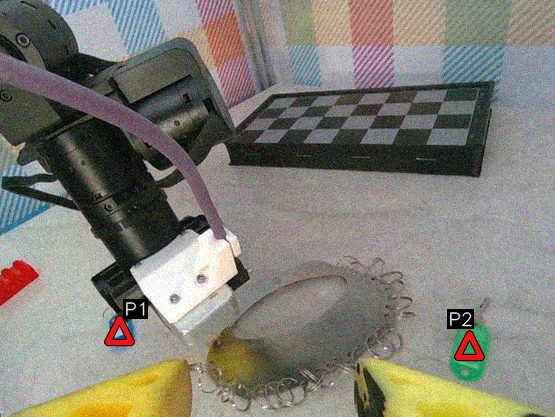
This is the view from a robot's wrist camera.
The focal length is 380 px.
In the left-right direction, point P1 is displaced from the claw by 0.15 m to the left.
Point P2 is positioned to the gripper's right.
